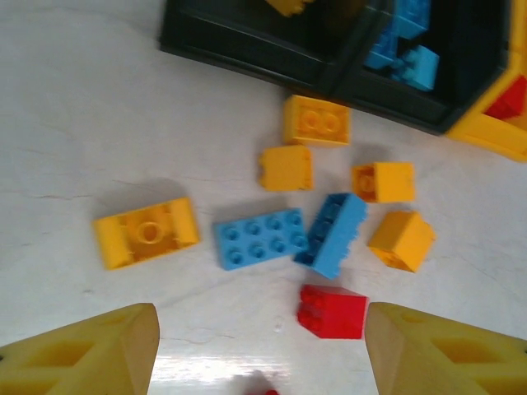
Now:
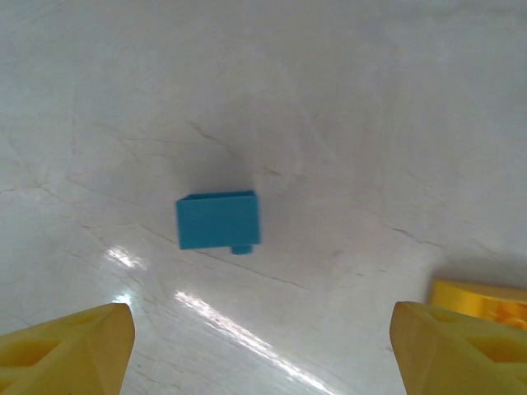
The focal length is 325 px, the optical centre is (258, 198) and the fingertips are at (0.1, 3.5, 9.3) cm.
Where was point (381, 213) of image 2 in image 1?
[19, 189]
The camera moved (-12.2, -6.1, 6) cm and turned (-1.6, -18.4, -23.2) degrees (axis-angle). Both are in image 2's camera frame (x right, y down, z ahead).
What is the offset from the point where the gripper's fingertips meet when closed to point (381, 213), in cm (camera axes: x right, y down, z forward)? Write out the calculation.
Same point in image 1: (19, 189)
Lens distortion: small
Corrected for the turn = (19, 189) rotated by (1.6, 18.4, 23.2) degrees = (170, 121)
Disparity in x = 170 - 381 = -211 px
Pixels from centre = 170 - 258 = -88 px
Depth = (focal length × move right - pixels from centre × move ahead) / disparity = (325 × (-12.2) - (-88) × 6) / (-211) = (-3965 - (-528)) / (-211) = -3437 / (-211) = 16.3 cm
Right of the camera = (x - centre x) × depth / focal length = (381 - 258) × 16.3 / 325 = 6.2 cm
Down from the camera = (y - centre y) × depth / focal length = (213 - 198) × 16.3 / 325 = 0.8 cm
Offset = (right, down, depth) - fingertips = (6.2, 0.8, 16.3) - (0.1, 3.5, 9.3) = (6.1, -2.7, 7.0) cm
Between the fingers? no
